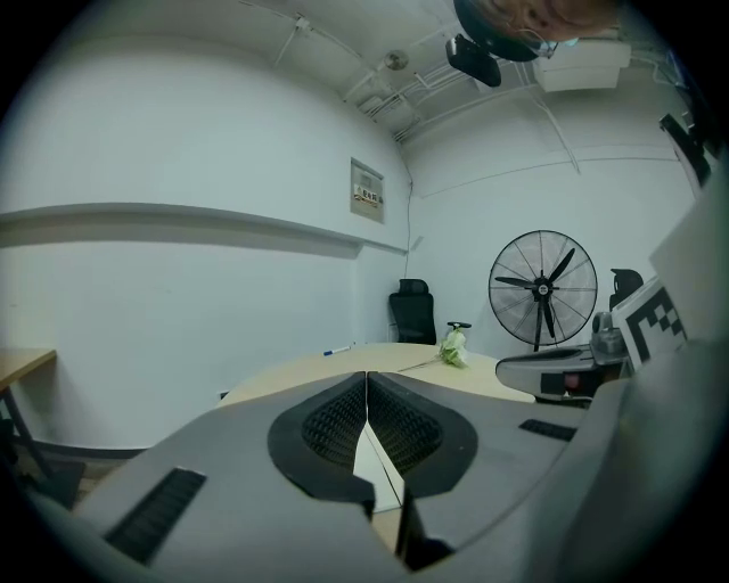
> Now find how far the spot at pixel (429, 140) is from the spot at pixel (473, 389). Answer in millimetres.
It's about 2650 millimetres.
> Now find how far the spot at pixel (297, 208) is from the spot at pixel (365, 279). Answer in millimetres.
It's about 812 millimetres.
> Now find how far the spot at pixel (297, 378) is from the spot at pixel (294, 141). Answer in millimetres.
It's about 1477 millimetres.
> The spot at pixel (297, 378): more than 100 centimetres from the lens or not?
No.
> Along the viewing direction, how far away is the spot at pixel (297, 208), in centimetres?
The depth is 103.1 centimetres.
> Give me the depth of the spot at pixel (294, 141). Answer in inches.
The spot at pixel (294, 141) sits about 38.2 inches away.
